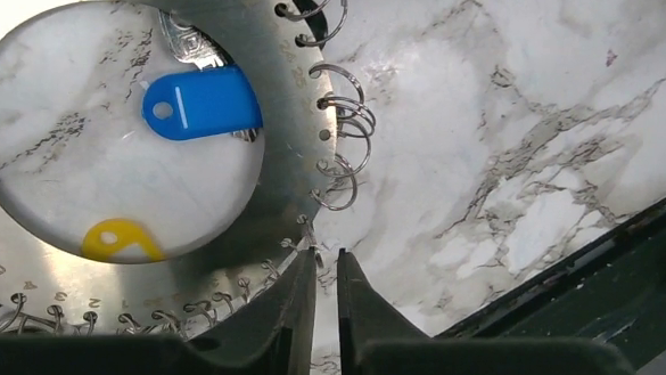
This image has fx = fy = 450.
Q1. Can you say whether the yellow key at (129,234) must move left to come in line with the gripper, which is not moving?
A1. No

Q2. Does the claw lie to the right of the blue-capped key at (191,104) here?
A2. Yes

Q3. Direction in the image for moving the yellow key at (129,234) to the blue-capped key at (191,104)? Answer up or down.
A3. up

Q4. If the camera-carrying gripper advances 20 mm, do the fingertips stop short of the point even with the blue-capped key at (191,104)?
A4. Yes

